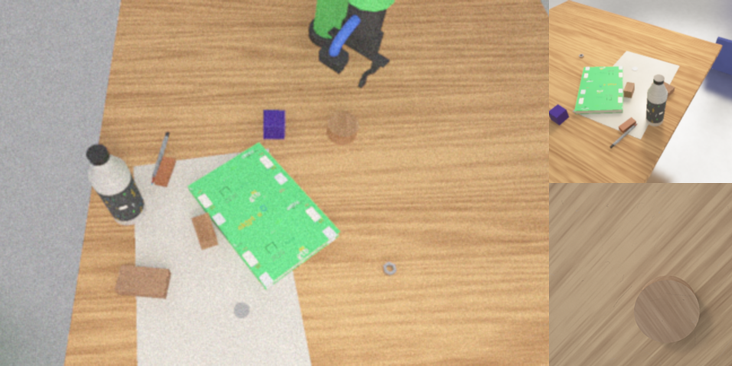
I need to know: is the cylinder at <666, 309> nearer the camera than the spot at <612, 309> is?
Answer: Yes.
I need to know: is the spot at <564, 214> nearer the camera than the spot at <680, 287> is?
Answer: No.
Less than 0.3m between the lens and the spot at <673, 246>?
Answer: Yes.
